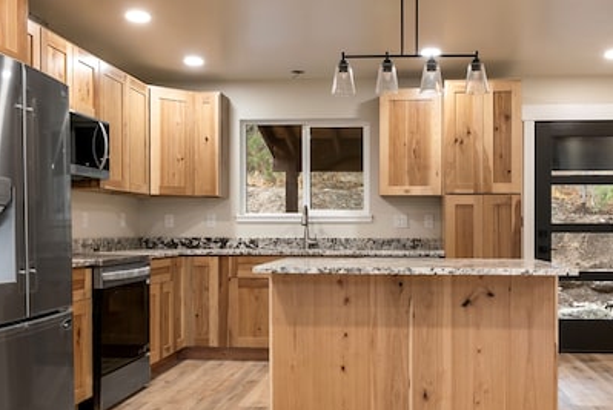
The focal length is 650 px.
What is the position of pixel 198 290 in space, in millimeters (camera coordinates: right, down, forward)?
(-868, 701, 5340)

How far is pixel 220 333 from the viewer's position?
5.32m

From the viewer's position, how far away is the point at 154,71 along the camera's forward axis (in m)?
5.64

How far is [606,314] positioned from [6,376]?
15.2 feet

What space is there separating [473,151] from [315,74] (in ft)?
4.87

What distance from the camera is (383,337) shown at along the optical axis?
3.39 m

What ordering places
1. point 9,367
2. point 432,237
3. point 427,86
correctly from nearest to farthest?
1. point 9,367
2. point 427,86
3. point 432,237

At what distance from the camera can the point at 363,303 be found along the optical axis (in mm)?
3415

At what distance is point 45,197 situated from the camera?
2.84m

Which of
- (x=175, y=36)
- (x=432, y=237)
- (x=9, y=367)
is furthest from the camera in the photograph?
(x=432, y=237)

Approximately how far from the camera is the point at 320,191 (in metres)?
5.92

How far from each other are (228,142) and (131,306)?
6.96ft

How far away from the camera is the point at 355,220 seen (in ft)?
18.9

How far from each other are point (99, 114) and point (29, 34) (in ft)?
3.17

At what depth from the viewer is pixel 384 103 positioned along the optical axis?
5.36 metres

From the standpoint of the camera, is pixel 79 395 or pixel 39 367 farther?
pixel 79 395

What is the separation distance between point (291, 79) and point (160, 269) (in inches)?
81.0

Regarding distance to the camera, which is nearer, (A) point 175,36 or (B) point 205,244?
(A) point 175,36

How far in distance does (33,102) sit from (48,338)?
0.99 metres

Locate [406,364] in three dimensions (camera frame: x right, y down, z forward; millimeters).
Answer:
(525, 840, 3369)

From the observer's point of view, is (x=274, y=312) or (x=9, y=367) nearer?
(x=9, y=367)

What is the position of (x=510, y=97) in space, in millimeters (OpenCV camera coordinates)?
(1636, -859, 5149)

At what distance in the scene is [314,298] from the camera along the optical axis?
3448 millimetres
